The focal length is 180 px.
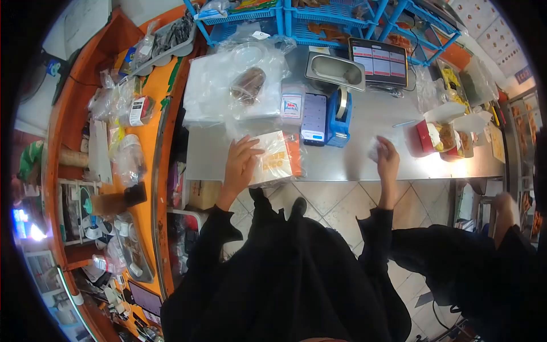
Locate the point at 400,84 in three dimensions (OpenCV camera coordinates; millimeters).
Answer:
(456, -329, 484)

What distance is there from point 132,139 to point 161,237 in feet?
1.31

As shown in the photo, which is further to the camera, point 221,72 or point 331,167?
point 331,167

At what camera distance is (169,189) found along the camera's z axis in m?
0.89

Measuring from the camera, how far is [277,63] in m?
0.49

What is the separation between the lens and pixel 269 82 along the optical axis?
0.49 m

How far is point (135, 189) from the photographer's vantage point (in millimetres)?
754

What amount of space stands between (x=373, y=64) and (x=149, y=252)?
1.09 meters

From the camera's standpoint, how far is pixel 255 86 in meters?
0.43

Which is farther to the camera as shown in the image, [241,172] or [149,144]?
[149,144]

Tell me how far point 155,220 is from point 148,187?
0.13 m

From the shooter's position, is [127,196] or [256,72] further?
[127,196]

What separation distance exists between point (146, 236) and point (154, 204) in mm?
140

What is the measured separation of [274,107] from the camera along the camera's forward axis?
48.2cm

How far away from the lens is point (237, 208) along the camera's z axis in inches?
51.03

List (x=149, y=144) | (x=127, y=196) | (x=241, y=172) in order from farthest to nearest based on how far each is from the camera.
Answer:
(x=127, y=196)
(x=149, y=144)
(x=241, y=172)

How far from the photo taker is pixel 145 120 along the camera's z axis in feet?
1.68

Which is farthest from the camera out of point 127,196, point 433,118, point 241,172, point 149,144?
point 127,196

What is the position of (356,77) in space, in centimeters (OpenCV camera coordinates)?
(23.4, -28.9, 44.6)

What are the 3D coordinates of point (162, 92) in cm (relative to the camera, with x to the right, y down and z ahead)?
(-48.2, -32.6, 54.6)

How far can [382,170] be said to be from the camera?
34.3 cm

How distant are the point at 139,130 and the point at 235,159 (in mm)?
524

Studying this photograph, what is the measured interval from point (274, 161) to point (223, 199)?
5.56 inches
